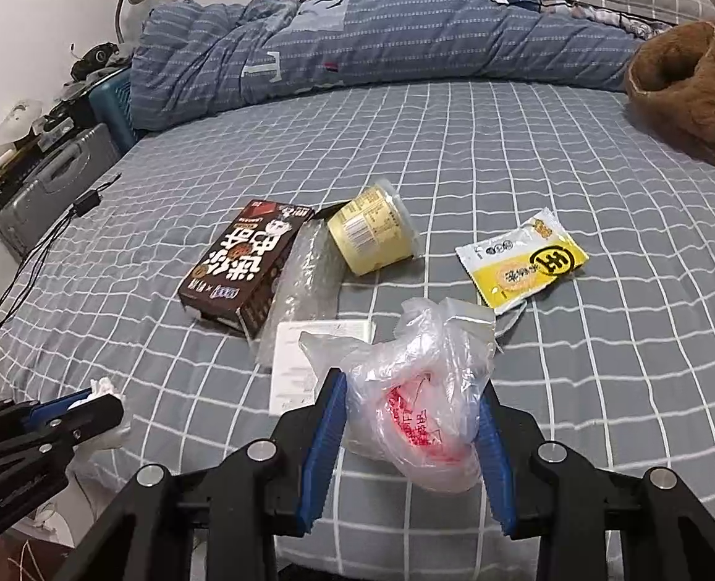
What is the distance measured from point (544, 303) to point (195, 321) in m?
0.36

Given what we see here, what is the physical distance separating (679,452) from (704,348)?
4.40 inches

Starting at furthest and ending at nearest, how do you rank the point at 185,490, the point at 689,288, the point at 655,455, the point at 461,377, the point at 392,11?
1. the point at 392,11
2. the point at 689,288
3. the point at 655,455
4. the point at 461,377
5. the point at 185,490

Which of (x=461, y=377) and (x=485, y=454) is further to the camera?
(x=461, y=377)

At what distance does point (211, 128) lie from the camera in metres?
0.92

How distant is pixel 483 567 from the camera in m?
0.20

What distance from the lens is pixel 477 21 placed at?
69.1 cm

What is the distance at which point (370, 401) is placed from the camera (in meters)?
0.11

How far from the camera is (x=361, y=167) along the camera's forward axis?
565 millimetres

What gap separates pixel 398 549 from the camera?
216mm

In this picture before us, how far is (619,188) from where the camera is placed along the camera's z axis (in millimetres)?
405

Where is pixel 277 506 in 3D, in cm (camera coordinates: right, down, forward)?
(-1.7, 4.1, 6.4)

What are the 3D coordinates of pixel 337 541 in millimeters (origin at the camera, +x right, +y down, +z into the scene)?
(-20, 177, 229)

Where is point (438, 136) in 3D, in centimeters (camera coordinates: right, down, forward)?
(13.3, -26.4, 60.5)

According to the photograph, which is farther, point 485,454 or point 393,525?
point 393,525

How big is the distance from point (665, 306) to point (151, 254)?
64.9cm

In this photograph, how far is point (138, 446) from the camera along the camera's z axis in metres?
0.30

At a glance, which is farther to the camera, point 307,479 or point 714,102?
point 714,102

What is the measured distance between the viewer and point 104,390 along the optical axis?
0.18 meters

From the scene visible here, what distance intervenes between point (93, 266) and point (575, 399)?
68.7cm

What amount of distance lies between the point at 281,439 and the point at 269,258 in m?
0.30

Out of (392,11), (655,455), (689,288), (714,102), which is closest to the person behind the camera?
(655,455)

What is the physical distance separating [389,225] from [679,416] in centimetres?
29.8
